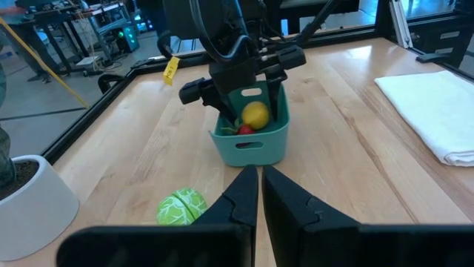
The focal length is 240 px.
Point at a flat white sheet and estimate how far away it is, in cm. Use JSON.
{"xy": [437, 111], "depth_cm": 34.1}
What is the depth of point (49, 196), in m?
0.268
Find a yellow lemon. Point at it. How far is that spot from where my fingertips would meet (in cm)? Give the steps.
Where the fingertips would meet: pixel (261, 178), depth ≈ 11.0 cm
Yellow lemon: pixel (255, 115), depth ≈ 35.9 cm
Ahead = object depth − fingertip depth = 35.9 − 11.0 = 24.9 cm
Right of the fingertips ≈ 1.4 cm
Down from the fingertips ≈ -5.0 cm
Distance = √(ahead² + right² + down²) = √(24.9² + 1.4² + (-5.0)²) = 25.4 cm
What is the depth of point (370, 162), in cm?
29.3
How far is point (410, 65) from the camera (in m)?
0.493
